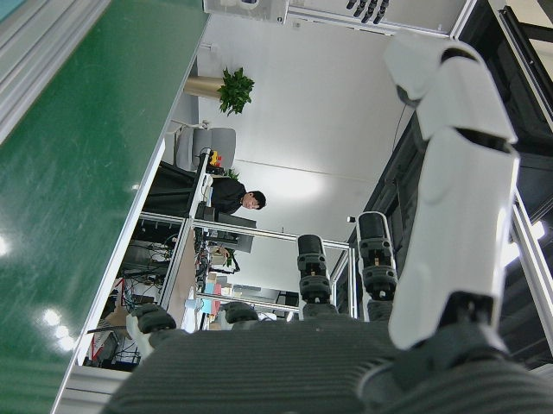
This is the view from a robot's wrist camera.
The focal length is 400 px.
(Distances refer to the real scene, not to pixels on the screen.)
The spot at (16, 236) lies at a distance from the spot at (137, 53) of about 29.5 centimetres.
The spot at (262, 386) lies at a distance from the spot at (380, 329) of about 4.0 centimetres.
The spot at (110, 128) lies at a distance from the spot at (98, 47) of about 8.6 centimetres.
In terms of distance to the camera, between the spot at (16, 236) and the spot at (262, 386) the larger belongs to the spot at (16, 236).
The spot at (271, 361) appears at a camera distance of 9.9 centimetres.
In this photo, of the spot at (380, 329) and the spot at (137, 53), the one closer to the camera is the spot at (380, 329).
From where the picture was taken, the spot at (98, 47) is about 38.4 centimetres away.
